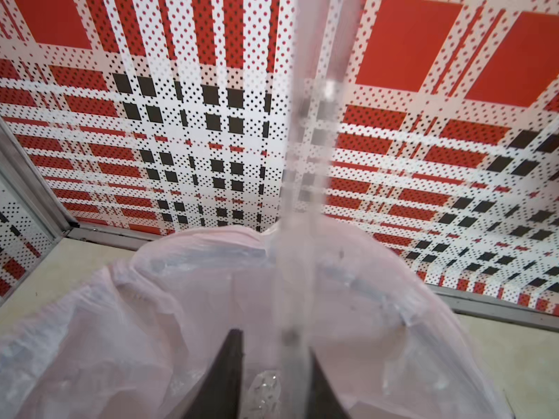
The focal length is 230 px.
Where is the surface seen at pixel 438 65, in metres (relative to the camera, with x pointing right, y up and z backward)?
(0.155, 0.132, -0.241)

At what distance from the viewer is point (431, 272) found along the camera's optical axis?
47.0cm

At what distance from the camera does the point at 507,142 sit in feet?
0.956

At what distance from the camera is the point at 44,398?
0.095 m

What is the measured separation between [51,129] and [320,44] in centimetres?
38.6

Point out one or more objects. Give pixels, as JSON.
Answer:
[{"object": "clear sleeve", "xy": [309, 163]}]

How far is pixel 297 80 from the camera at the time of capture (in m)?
0.260

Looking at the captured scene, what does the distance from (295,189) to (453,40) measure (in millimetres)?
228

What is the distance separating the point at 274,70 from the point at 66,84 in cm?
26.3

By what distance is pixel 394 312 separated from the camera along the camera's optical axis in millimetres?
120

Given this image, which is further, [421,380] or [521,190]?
[521,190]

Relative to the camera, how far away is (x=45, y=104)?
295mm

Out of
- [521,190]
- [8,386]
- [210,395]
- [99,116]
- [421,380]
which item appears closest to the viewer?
[210,395]

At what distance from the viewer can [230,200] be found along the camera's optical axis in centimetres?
40.0

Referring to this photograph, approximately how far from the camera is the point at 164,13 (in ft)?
0.733

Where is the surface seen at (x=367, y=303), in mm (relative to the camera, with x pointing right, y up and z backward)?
(44, -45, -126)

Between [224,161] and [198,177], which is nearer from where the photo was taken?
[224,161]

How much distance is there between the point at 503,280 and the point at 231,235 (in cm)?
56.3
